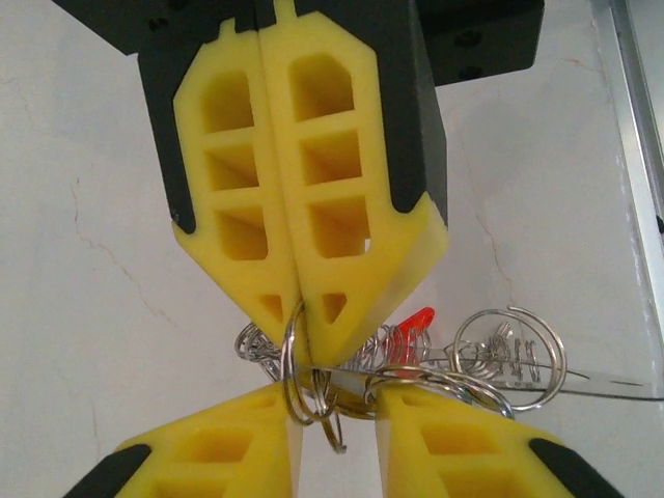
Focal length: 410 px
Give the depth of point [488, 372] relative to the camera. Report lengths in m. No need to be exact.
Approximately 0.24 m.

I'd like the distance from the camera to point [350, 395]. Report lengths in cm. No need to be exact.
The camera is 9 cm from point [350, 395].

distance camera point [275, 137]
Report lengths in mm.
71 mm or so.

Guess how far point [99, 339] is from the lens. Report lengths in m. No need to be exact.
The depth is 0.37 m.

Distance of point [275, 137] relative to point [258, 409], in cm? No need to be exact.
Just about 5 cm.

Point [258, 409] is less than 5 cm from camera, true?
No.

